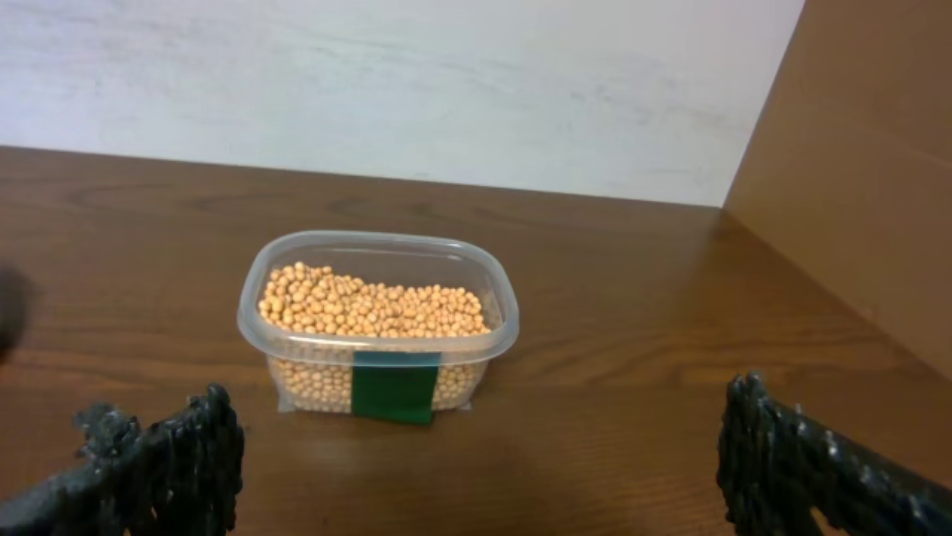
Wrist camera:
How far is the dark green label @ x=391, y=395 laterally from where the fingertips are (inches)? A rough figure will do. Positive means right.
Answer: -2
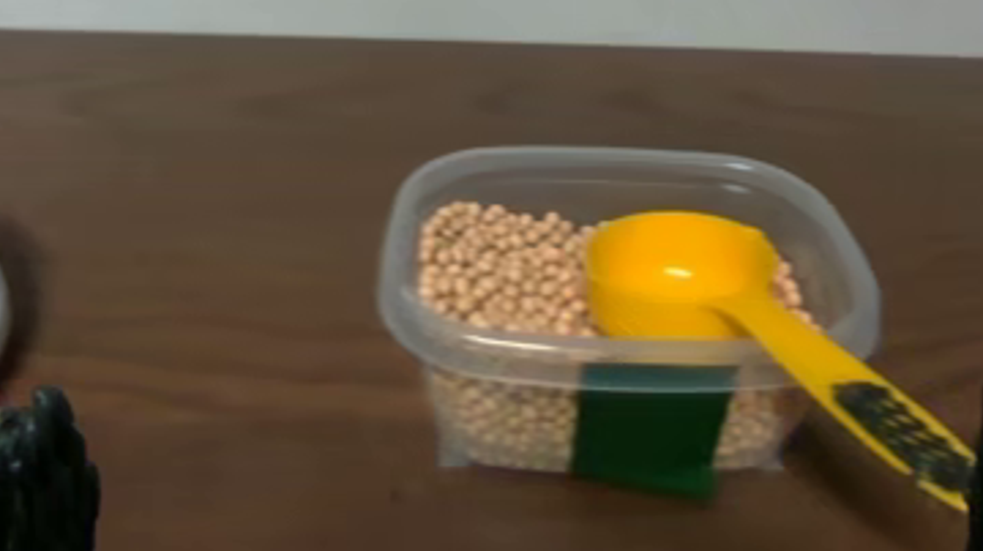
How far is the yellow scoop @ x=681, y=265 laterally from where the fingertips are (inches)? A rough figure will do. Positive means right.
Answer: 2
